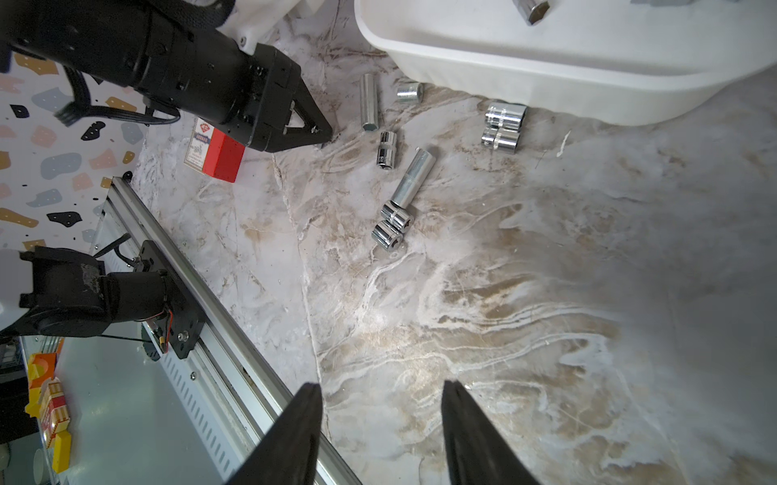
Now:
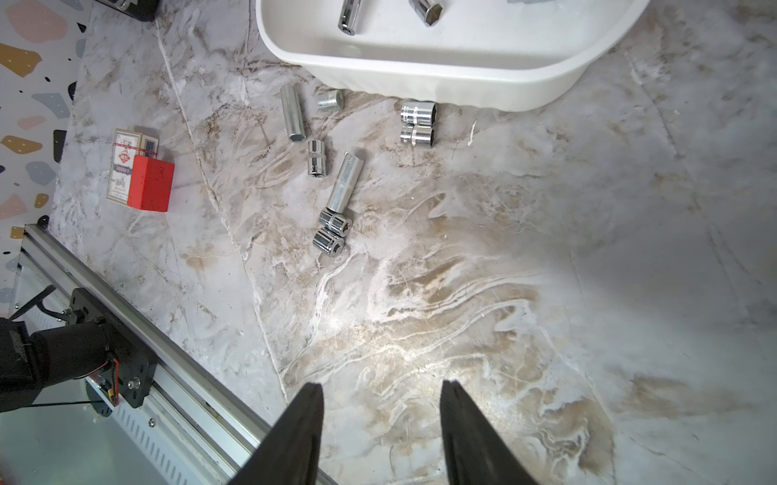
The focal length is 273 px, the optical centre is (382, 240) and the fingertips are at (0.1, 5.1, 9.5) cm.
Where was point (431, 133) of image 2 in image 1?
[517, 138]
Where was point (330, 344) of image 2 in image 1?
[372, 338]
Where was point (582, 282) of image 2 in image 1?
[678, 329]
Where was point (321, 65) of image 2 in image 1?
[409, 52]
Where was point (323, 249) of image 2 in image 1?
[381, 242]
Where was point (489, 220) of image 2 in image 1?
[571, 241]
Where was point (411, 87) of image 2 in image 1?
[504, 86]
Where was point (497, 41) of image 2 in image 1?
[609, 46]
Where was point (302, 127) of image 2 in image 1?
[375, 117]
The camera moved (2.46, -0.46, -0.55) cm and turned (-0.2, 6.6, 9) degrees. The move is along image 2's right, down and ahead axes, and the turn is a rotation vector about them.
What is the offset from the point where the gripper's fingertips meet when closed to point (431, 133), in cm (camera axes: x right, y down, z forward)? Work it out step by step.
Match in image 1: (517, 138)
Lens distortion: small
Corrected for the turn = (517, 138) rotated by (0.2, -6.6, -9) degrees = (464, 125)
Shift in x = 464 - 431 = 33 px
Pixels from centre = 464 - 382 = 82 px
Depth = (focal length * move right - pixels from centre * move ahead) / shift = (273 * 2.46 - 82 * (-0.55)) / 33 = (671.58 - (-45.1)) / 33 = 716.68 / 33 = 21.7 cm
Right of the camera ≈ 3.9 cm
Down from the camera ≈ -8.0 cm
Offset = (right, down, depth) - fingertips = (3.9, -8.0, 21.7) - (0.1, 5.1, 9.5) = (3.8, -13.1, 12.2) cm
Is that point where the fingertips would close? no
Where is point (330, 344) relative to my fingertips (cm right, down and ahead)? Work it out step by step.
Match in image 1: (372, 338)
Lens distortion: small
Corrected for the turn = (372, 338) rotated by (0.2, -6.6, -9) degrees = (356, 341)
Shift in x = 356 - 330 = 26 px
Pixels from centre = 356 - 382 = -26 px
Depth = (focal length * move right - pixels from centre * move ahead) / shift = (273 * 2.46 - (-26) * (-0.55)) / 26 = (671.58 - 14.3) / 26 = 657.28 / 26 = 25.3 cm
Right of the camera ≈ -4.9 cm
Down from the camera ≈ 8.9 cm
Offset = (right, down, depth) - fingertips = (-4.9, 8.9, 25.3) - (0.1, 5.1, 9.5) = (-5.0, 3.8, 15.8) cm
Is that point where the fingertips would close? no
